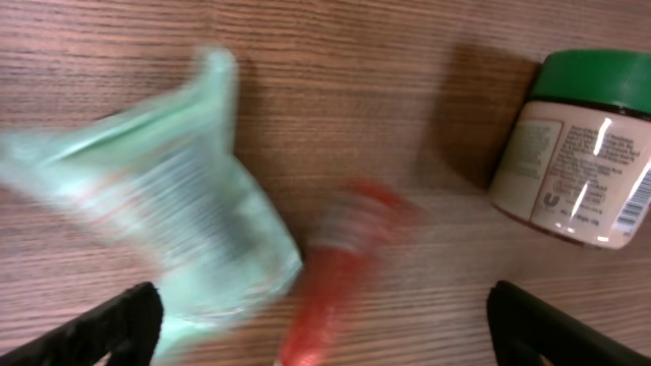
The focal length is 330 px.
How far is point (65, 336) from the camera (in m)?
0.064
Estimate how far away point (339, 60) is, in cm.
16.0
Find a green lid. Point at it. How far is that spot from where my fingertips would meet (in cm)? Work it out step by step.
Where the fingertips would meet: pixel (323, 300), depth ≈ 9.5 cm
Green lid: pixel (602, 76), depth ≈ 14.1 cm
Forward = object depth - fingertip depth = 14.1 - 9.5 = 4.6 cm
Right of the fingertips ≈ 12.0 cm
Down from the fingertips ≈ -8.0 cm
Distance = √(forward² + right² + down²) = √(4.6² + 12.0² + (-8.0)²) = 15.1 cm
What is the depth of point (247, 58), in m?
0.150
